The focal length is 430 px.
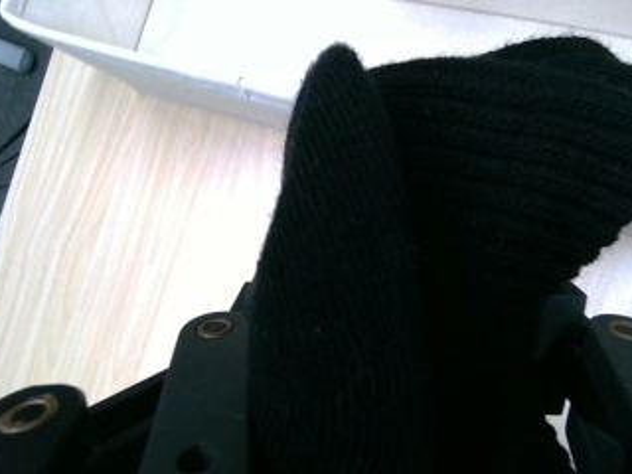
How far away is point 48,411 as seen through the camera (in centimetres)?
6.2

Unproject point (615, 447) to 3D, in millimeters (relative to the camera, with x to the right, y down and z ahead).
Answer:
(44, 31, 58)

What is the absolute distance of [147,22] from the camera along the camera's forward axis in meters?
0.357

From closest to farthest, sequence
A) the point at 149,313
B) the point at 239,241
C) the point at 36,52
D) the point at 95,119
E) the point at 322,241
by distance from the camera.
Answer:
the point at 322,241
the point at 239,241
the point at 149,313
the point at 95,119
the point at 36,52

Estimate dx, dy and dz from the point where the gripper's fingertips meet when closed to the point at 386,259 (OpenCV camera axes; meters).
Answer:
(-0.012, -0.005, -0.057)

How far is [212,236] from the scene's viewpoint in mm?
333

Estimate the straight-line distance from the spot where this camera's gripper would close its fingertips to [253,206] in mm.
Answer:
220

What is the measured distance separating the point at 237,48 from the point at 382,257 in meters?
0.309

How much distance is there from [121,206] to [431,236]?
35.5cm

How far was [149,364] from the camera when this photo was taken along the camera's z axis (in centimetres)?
35.1

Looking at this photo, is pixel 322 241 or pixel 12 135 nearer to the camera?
pixel 322 241

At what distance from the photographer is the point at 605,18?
0.707 ft

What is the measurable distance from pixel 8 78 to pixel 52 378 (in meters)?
1.435

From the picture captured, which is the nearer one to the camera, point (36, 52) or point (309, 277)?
point (309, 277)

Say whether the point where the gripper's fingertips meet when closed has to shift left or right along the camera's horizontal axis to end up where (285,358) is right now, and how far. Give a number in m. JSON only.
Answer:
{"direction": "left", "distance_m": 0.025}

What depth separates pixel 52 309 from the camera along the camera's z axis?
395mm

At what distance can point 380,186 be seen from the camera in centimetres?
5.5

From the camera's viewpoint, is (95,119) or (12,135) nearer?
(95,119)

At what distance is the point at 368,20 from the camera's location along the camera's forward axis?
283mm

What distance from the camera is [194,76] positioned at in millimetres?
220

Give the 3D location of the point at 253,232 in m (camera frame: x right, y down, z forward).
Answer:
(-0.044, -0.004, 0.319)

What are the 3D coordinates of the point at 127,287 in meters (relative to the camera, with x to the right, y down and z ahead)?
(-0.152, 0.041, 0.363)

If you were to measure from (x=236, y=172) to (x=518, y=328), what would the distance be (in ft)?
0.944

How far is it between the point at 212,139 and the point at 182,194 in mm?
49

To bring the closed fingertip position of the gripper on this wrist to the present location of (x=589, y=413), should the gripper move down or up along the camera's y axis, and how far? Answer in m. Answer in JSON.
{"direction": "down", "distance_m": 0.022}

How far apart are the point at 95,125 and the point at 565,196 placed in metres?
0.407

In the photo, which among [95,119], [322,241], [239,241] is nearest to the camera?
[322,241]
